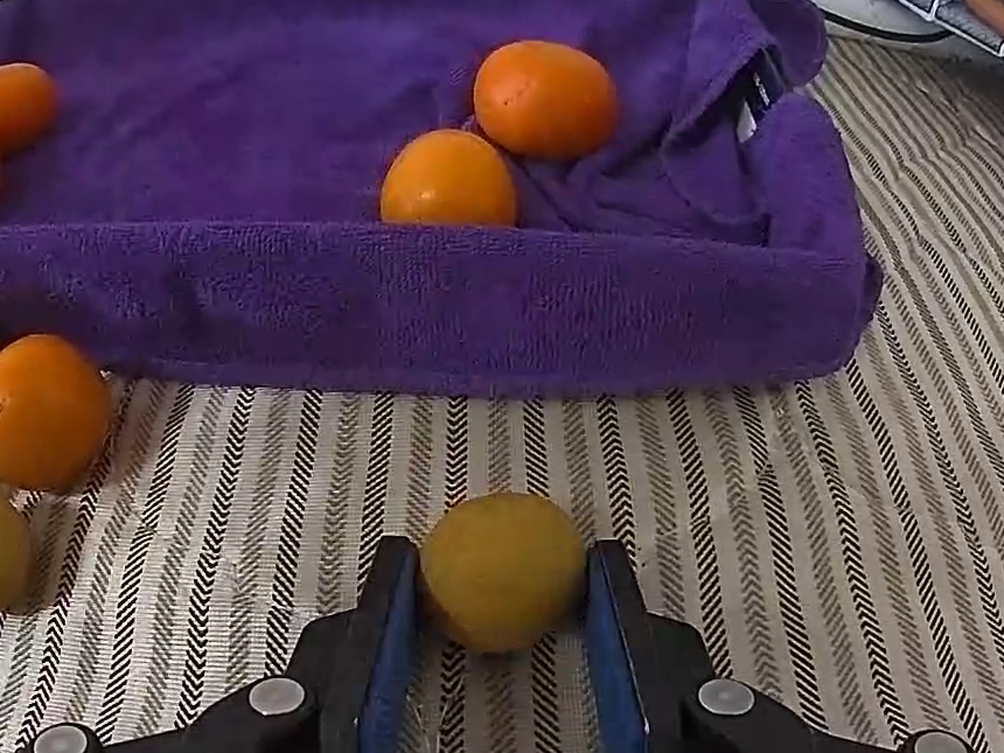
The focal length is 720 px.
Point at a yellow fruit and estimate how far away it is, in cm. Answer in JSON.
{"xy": [503, 565], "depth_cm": 10.8}
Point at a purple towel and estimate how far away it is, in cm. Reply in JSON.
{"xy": [218, 165], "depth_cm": 20.1}
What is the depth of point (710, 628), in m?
0.121
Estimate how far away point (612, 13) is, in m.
0.248
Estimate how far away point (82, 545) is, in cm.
12.7
